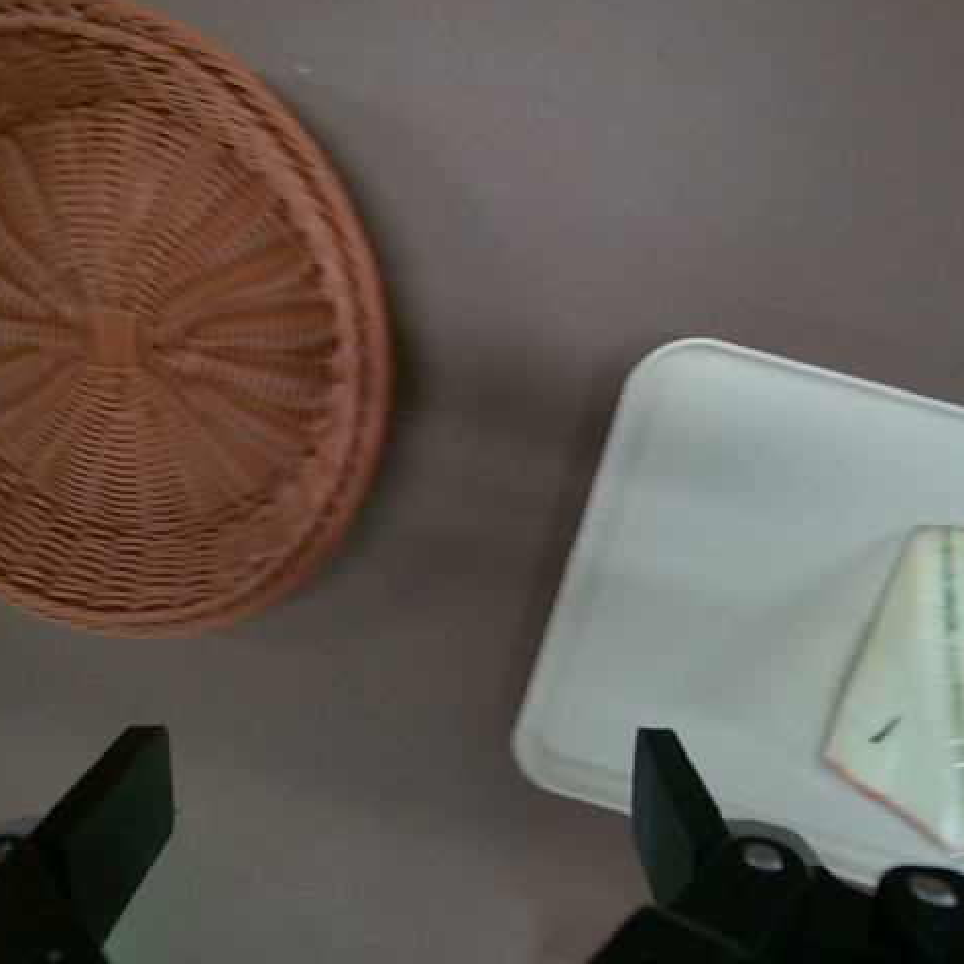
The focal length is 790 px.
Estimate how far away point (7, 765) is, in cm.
51.4
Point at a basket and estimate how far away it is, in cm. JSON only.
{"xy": [96, 314], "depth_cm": 39.5}
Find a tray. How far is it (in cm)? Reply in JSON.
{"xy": [727, 537], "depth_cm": 39.8}
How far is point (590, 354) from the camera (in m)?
0.38
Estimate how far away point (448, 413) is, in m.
0.40
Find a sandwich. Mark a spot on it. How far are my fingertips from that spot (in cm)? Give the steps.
Where the fingertips would meet: pixel (408, 739), depth ≈ 16.3 cm
Sandwich: pixel (950, 680), depth ≈ 38.7 cm
Ahead = object depth − fingertip depth = 38.7 − 16.3 = 22.4 cm
Right of the fingertips ≈ 25.1 cm
Down from the fingertips ≈ 4.3 cm
Straight-line distance = √(ahead² + right² + down²) = √(22.4² + 25.1² + 4.3²) = 33.9 cm
